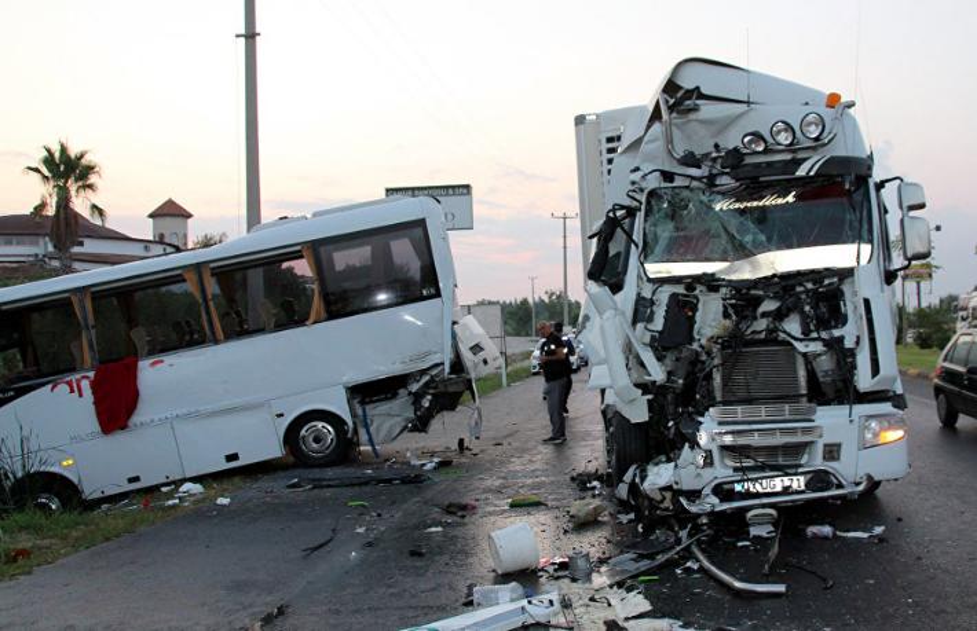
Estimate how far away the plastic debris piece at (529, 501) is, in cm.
888.3
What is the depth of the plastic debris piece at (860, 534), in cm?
687.5
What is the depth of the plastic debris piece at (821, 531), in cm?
684.0
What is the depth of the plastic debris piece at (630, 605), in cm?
535.9
